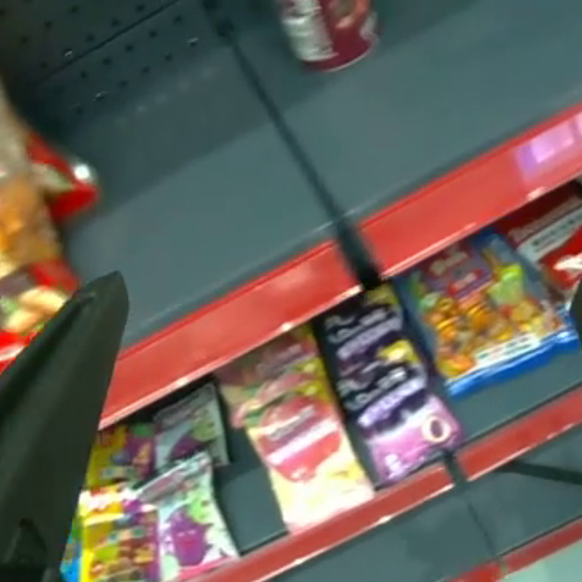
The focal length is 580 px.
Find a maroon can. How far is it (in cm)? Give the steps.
Location: (329, 21)
Endpoints: (287, 32), (377, 32)
Size in pixels = 377 - 287 = 90 px
Physical size ≈ 6.8 cm
Distance = focal length × physical size / size in pixels = 580 × 6.8 / 90 = 43.8 cm
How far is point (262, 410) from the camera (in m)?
0.745
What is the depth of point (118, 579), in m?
0.721
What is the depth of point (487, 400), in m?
0.686
